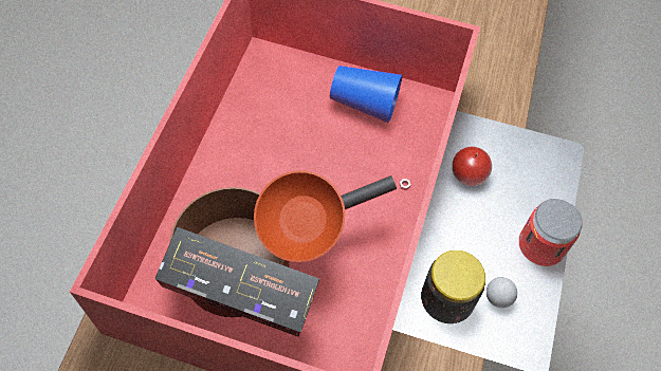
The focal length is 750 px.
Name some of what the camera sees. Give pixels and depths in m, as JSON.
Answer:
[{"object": "box", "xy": [237, 281], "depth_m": 0.964}, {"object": "jar", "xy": [550, 232], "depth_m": 1.090}, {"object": "bowl", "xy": [299, 216], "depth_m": 1.072}, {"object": "ball", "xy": [501, 292], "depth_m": 1.098}]

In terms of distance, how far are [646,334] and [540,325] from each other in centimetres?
109.8

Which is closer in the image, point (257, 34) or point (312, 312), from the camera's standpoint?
point (312, 312)

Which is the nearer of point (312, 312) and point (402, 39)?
point (312, 312)

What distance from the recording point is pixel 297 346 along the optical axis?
1092 mm

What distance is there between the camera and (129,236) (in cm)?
106.5

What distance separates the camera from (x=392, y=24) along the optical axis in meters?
1.221

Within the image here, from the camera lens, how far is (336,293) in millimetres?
1133

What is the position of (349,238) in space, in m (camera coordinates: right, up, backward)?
(0.030, -0.083, -1.177)

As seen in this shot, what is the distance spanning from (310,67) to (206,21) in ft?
4.304

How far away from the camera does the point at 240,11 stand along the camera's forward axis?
1.253m

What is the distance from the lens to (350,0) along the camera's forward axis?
1.203 metres

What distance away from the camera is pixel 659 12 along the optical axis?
261.9 centimetres

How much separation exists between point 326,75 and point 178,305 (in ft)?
1.585

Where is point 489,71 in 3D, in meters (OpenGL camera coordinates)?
(0.285, 0.206, -1.347)

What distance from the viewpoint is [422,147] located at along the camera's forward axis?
1262 millimetres

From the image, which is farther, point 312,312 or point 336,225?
point 312,312

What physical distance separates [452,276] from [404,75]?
424 mm
